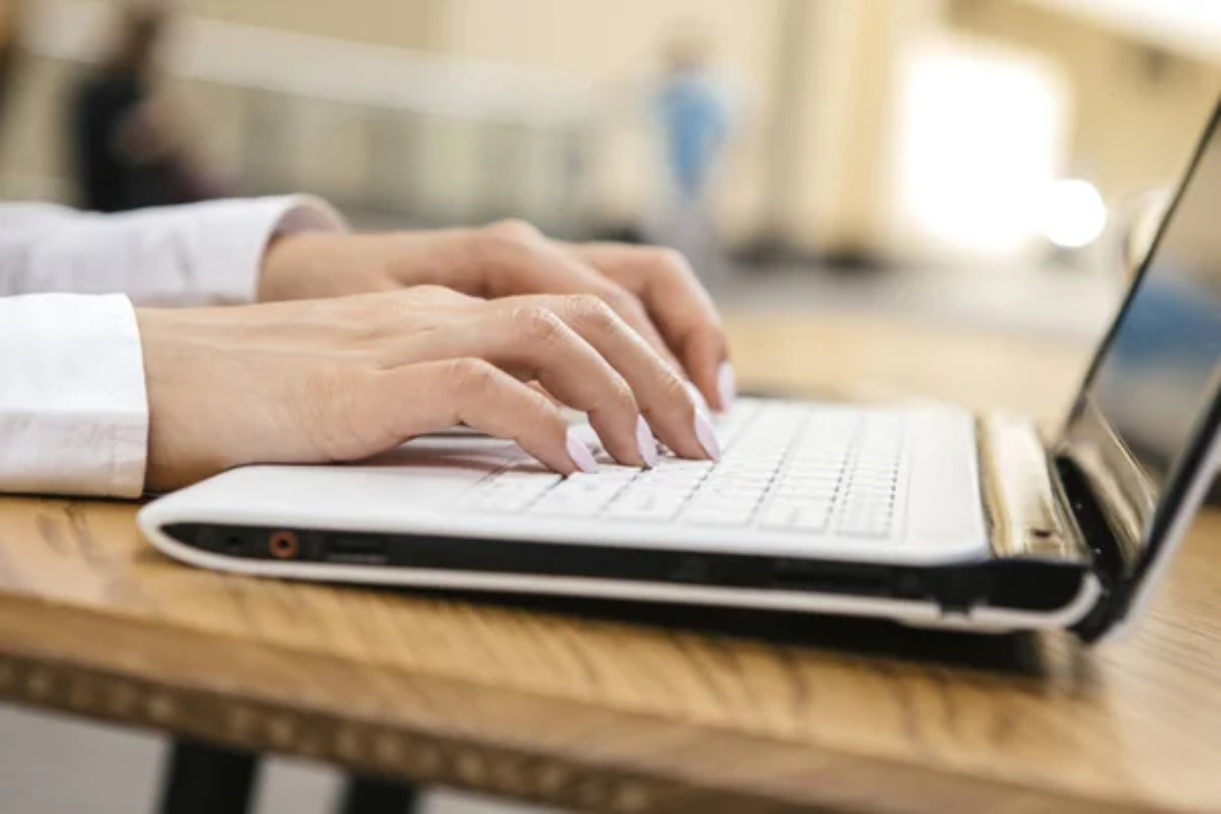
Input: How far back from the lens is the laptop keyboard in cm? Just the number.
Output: 61.3
